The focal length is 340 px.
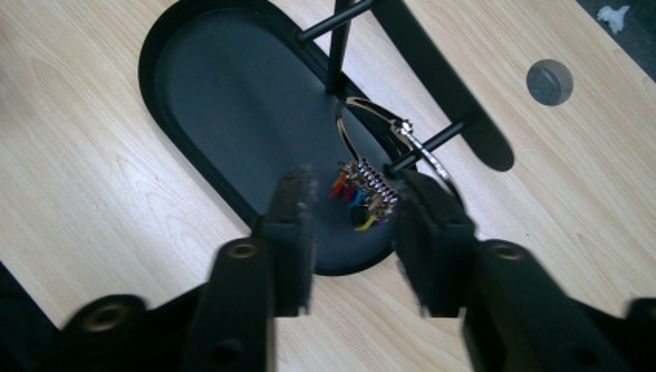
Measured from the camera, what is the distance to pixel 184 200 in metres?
0.32

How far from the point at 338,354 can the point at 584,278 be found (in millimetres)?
256

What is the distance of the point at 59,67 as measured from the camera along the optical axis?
0.32m

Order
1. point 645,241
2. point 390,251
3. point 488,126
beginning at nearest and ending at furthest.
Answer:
1. point 488,126
2. point 390,251
3. point 645,241

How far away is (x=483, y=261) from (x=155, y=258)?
0.32 meters

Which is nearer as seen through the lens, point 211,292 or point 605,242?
point 211,292

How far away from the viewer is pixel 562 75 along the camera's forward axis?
351mm

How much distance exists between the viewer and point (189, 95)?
32.4cm

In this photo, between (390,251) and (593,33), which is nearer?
(390,251)

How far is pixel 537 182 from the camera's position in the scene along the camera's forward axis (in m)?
0.34

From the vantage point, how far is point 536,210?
33.6 centimetres

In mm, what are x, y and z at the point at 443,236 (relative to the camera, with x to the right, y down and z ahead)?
(25, 11, 73)

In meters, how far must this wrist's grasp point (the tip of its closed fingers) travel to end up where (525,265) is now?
0.06

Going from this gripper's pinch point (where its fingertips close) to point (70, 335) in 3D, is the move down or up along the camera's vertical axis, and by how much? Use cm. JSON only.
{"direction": "down", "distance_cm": 1.7}

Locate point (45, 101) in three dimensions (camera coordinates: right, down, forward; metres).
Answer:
(-0.270, -0.081, 0.320)

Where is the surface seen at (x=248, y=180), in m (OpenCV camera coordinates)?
(-0.075, -0.005, 0.321)

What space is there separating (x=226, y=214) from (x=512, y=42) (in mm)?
340

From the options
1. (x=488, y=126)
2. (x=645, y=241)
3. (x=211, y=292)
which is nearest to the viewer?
(x=211, y=292)

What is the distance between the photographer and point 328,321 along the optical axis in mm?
316

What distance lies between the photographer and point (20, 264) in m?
0.31

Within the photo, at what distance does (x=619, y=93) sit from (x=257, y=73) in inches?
14.79

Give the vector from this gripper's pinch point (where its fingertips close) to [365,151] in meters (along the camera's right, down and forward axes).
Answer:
(0.029, -0.040, 0.216)

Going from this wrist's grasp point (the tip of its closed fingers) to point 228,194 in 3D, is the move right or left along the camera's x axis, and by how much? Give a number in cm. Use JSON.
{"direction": "left", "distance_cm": 10.1}

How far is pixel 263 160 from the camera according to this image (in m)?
0.32

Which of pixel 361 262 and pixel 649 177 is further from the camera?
pixel 649 177

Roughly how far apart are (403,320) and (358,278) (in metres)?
0.06

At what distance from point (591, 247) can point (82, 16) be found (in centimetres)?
55.6
